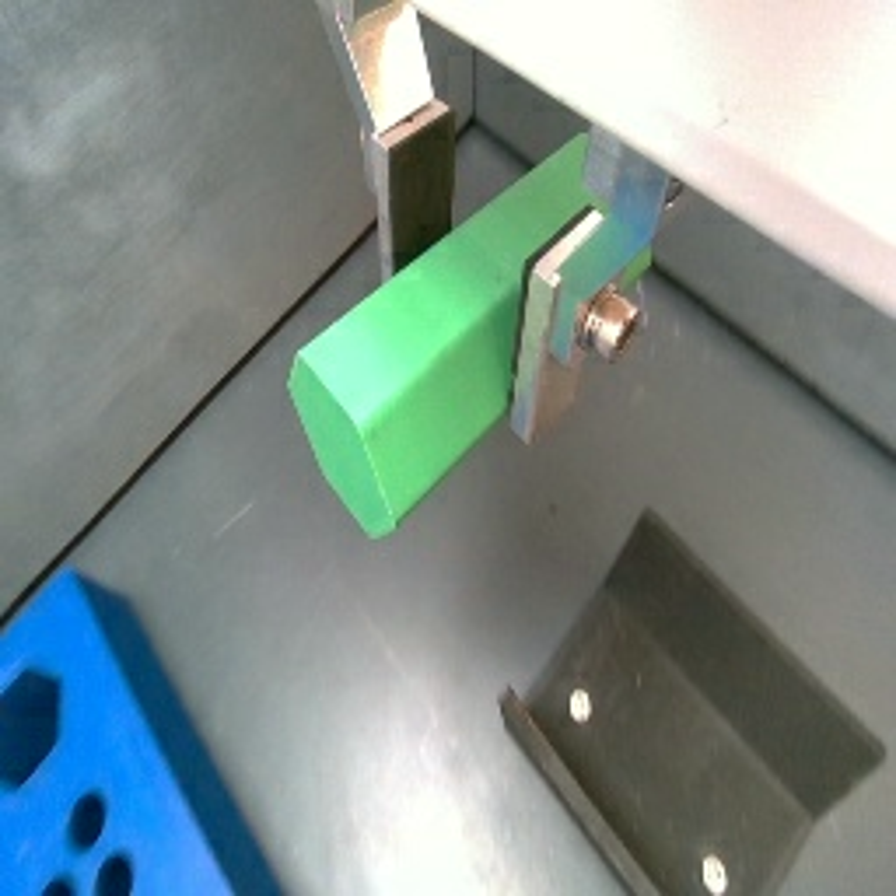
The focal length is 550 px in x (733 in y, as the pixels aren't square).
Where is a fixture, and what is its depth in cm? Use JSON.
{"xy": [684, 719], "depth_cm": 26.4}
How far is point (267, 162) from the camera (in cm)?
36.4
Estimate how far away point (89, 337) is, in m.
0.337
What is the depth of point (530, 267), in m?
0.117
